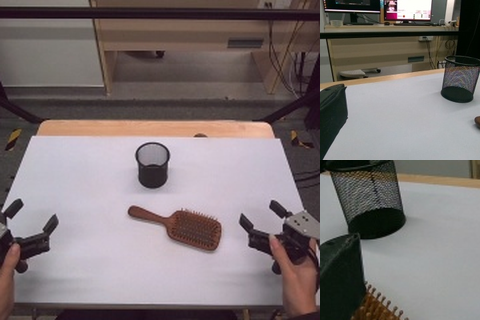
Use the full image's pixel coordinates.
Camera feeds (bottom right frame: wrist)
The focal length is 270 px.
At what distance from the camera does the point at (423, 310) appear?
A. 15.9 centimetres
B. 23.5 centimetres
B

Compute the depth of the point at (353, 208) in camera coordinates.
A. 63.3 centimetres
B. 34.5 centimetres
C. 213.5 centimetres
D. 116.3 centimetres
B

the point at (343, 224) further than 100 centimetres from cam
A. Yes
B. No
B

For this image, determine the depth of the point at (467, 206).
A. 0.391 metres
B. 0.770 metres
A

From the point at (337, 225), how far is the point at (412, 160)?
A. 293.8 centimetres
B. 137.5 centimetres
B

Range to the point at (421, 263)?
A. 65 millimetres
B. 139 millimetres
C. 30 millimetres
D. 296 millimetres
D

